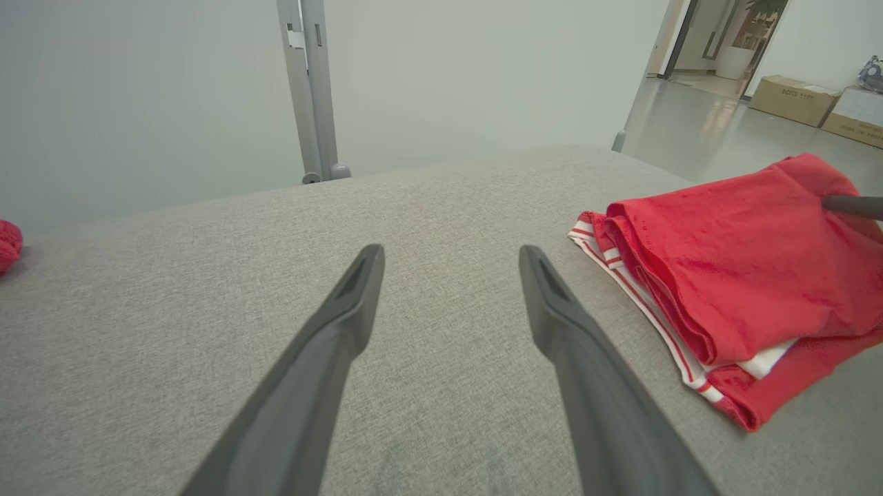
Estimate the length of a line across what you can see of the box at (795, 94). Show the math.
Real size ≈ 27.6 cm
Edge pixels: (790, 118), (799, 81)
Size in pixels = √((799 − 790)² + (118 − 81)²) = 38 px
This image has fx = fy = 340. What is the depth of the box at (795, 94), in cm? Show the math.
Depth = focal length × real size / size in pixels = 340 × 27.6 / 38 = 246.9 cm
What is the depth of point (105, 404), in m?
0.159
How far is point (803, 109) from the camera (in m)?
2.341
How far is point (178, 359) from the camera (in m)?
0.183
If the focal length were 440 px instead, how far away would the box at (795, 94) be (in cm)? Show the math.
Depth = focal length × real size / size in pixels = 440 × 27.6 / 38 = 319.6 cm
